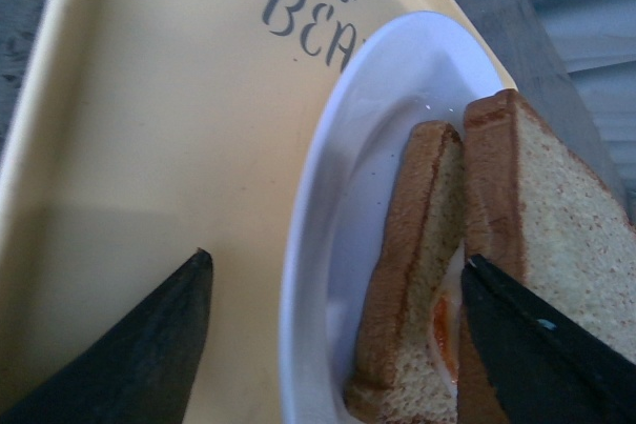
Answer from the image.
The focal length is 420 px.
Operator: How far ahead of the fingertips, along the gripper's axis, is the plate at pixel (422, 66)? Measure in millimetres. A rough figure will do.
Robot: 75 mm ahead.
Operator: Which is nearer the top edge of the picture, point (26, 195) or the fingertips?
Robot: Point (26, 195) is nearer the top of the picture than the fingertips.
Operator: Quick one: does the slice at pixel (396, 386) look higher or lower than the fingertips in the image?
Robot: The slice at pixel (396, 386) is lower in the image.
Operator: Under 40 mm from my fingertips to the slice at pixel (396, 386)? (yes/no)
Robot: no
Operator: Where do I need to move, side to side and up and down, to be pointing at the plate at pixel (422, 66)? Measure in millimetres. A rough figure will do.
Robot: Just 36 mm to the right and 28 mm up.
